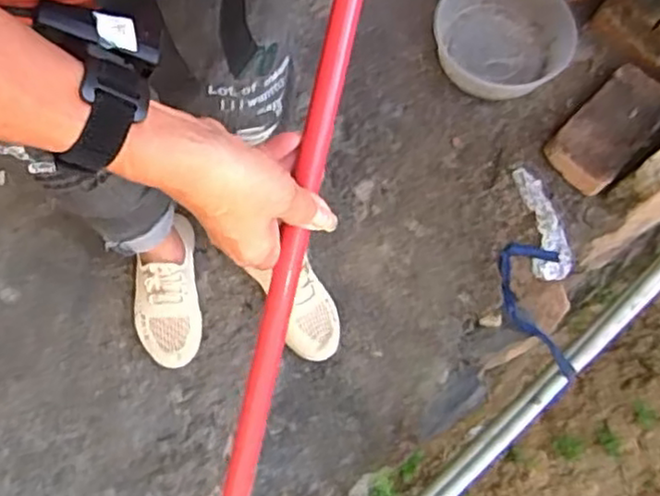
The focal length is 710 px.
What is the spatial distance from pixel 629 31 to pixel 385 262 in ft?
1.93

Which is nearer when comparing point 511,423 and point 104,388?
point 104,388

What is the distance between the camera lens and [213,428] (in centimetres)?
106.6

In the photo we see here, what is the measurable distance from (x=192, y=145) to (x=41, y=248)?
2.819 ft

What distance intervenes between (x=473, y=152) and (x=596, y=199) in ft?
0.72

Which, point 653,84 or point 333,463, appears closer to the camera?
point 333,463

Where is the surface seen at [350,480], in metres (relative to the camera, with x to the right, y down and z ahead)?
(0.031, 0.352, 1.085)

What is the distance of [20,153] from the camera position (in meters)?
0.57

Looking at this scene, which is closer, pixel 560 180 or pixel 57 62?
pixel 57 62

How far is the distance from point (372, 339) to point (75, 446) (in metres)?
0.48

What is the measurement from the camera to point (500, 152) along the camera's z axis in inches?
48.73

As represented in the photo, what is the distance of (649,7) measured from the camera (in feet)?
3.92

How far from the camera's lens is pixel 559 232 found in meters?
1.20

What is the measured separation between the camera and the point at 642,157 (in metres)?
1.19

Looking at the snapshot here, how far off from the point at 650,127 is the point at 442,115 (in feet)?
1.15

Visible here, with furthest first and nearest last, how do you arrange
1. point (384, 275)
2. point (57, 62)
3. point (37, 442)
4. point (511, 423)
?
point (511, 423) > point (384, 275) > point (37, 442) > point (57, 62)

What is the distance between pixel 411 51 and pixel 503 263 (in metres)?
0.43

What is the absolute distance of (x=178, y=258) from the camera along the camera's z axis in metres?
1.06

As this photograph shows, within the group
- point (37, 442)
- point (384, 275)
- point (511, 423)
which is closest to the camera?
point (37, 442)

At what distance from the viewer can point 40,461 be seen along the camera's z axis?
103.6 cm

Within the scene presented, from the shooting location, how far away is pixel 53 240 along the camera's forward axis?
44.84 inches

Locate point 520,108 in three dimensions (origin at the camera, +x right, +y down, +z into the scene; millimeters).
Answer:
(342, -250, 1272)

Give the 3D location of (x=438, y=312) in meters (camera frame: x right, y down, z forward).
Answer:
(0.177, 0.104, 1.163)
